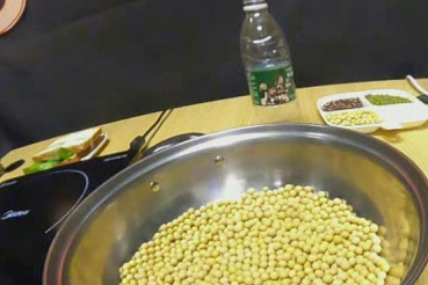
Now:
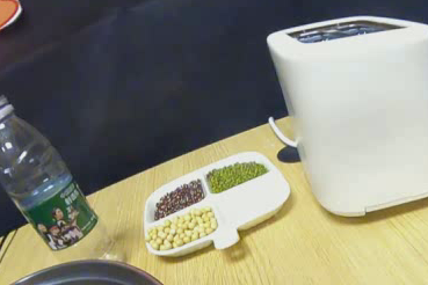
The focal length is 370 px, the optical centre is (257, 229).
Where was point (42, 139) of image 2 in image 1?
[279, 32]
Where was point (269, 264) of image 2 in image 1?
[415, 148]
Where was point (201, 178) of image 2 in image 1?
[360, 97]
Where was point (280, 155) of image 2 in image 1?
[419, 97]
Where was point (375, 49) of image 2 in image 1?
out of view
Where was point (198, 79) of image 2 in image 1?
[360, 35]
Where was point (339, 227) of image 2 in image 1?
out of view
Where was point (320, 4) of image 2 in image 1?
out of view
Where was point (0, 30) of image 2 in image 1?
out of view
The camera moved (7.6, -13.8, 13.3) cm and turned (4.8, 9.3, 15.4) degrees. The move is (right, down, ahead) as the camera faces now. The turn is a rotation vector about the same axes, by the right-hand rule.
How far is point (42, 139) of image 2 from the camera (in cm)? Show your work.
In image 1: (279, 32)
Lens distortion: too large to triangulate
Estimated depth: about 26.6 cm
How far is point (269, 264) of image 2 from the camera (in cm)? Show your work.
In image 1: (415, 148)
Lens distortion: too large to triangulate
Estimated depth: about 28.3 cm
